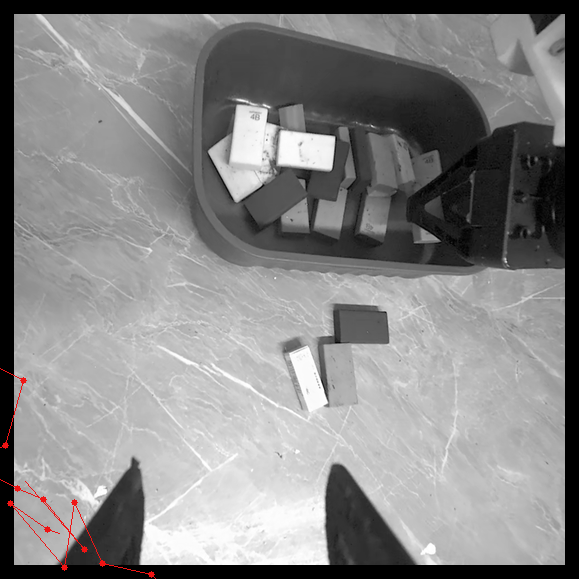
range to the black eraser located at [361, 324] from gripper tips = 22.8 centimeters
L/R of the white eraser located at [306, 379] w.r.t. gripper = right
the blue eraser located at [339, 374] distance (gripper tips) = 20.6 centimeters
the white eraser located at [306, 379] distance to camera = 27.6 centimeters
